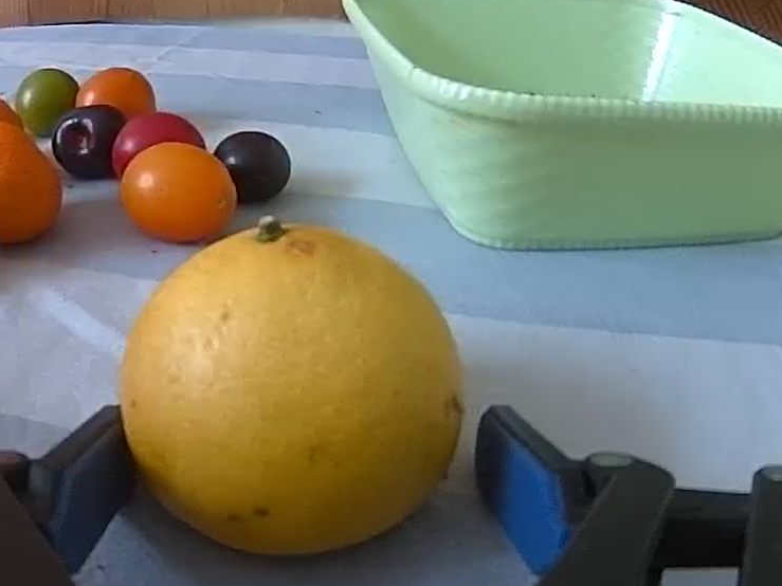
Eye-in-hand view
> With col = int(2 * x / width), which index would the green basket at (559,117) get, column 0 or column 1?
column 1
> If air were blown at the green basket at (559,117) from the photo's middle outward, which way would the green basket at (559,117) be pushed, left or right?
right
